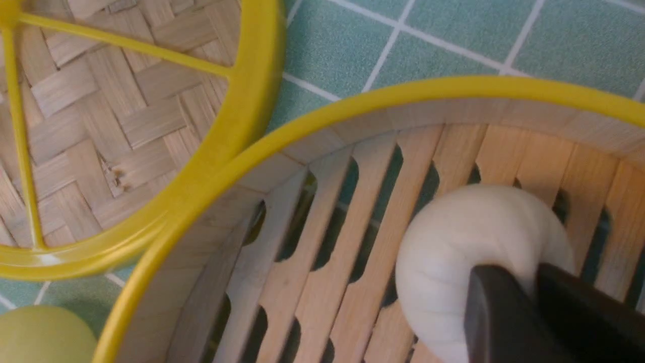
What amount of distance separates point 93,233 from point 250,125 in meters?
0.077

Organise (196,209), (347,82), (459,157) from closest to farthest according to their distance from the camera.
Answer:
(196,209) < (459,157) < (347,82)

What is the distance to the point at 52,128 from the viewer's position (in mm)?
192

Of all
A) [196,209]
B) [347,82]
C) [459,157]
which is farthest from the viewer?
[347,82]

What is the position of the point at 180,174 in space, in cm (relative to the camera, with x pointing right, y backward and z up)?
(-5.8, -17.6, 0.6)

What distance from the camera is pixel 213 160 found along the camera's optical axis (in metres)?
0.176

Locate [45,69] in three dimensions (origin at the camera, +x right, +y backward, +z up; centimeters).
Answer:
(-12.3, -19.7, 5.2)

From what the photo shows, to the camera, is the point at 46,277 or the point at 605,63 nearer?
the point at 605,63

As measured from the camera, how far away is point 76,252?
0.186 m

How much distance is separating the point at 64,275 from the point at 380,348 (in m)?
0.132

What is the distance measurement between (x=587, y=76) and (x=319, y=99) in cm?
9.7

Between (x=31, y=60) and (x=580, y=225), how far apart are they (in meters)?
0.227

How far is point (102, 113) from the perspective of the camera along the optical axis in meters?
0.186

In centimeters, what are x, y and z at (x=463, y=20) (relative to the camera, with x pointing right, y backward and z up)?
(4.8, -17.0, 6.2)

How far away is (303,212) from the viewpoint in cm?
17.0

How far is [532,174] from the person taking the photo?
6.01 inches

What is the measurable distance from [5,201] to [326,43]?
0.155 metres

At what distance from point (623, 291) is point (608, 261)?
10mm

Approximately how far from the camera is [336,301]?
0.162 meters

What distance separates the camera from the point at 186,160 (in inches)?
6.93

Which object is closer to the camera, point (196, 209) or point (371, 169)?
point (196, 209)

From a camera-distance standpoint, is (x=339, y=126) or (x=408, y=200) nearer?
(x=339, y=126)

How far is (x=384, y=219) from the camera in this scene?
0.162 metres
